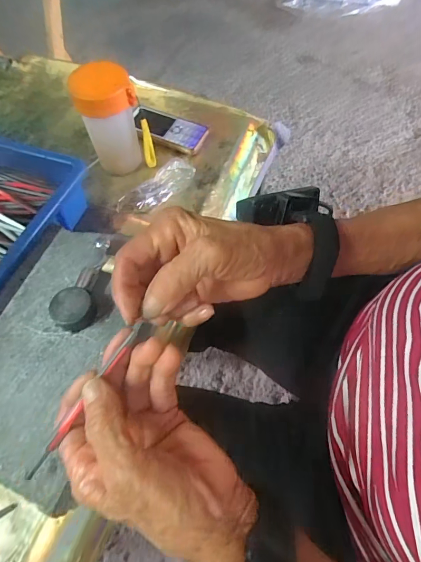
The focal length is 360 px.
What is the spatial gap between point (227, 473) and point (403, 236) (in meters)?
0.224

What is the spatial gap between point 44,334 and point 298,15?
6.813 ft

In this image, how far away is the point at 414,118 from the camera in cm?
134.8

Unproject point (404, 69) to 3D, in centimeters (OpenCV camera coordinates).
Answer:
(83.6, -91.1, 148.8)

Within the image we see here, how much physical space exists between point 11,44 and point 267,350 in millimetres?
1753

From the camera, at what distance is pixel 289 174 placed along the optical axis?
4.055 ft

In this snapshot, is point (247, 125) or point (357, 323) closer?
point (357, 323)

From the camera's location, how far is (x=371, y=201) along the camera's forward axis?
1.170m

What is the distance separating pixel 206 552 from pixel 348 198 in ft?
3.861

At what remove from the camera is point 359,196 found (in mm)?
1188

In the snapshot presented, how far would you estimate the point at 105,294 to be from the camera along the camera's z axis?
362 millimetres

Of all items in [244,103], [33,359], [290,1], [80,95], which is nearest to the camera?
[33,359]

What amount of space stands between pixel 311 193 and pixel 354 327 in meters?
0.151

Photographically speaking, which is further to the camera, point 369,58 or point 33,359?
point 369,58

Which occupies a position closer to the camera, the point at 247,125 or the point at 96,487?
the point at 96,487

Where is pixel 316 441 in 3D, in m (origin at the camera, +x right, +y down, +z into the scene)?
(0.116, 0.173, 0.404)

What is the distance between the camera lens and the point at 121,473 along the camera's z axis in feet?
0.588

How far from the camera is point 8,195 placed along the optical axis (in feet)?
1.399

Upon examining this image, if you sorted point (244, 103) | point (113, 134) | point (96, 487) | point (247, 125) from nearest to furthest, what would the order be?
point (96, 487) → point (113, 134) → point (247, 125) → point (244, 103)

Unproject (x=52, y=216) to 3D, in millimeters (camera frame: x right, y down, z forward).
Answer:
(-178, -74, 407)

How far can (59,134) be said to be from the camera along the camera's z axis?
0.557 metres

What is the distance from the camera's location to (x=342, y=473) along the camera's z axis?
0.298 m

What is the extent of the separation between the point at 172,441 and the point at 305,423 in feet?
0.820
